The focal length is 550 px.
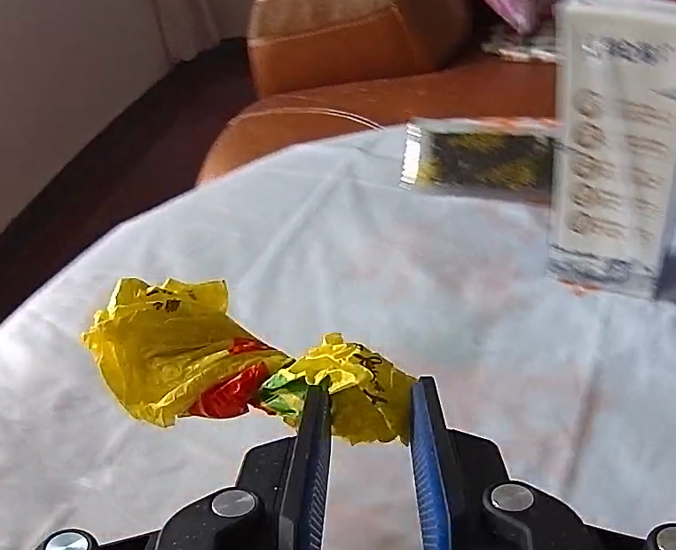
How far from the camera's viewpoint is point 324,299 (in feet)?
0.87

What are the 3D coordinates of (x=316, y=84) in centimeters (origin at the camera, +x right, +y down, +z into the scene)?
(-4.8, -39.6, 109.9)

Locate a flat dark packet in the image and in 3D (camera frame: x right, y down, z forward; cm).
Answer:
(480, 158), at (8.2, -6.7, 30.5)

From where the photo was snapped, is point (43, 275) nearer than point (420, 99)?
No

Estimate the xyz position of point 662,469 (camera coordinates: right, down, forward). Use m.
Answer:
(0.118, 0.073, 0.167)

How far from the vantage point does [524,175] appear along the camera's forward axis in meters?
0.30

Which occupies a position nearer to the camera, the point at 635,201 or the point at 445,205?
the point at 635,201

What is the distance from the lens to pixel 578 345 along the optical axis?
21.9cm

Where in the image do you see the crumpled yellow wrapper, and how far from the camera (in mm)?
(192, 362), 148 mm

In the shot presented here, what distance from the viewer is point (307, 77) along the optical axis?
1.09 metres

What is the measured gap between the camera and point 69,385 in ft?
0.79

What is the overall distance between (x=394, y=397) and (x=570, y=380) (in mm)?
118

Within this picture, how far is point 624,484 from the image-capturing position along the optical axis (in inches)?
6.58

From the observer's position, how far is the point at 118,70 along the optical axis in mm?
2030

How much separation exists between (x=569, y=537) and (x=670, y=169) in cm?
18.1

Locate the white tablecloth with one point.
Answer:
[547,478]

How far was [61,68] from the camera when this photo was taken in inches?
67.10

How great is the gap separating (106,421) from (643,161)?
257 millimetres

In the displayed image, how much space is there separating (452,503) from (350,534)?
0.375 feet

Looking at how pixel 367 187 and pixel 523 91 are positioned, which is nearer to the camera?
pixel 367 187
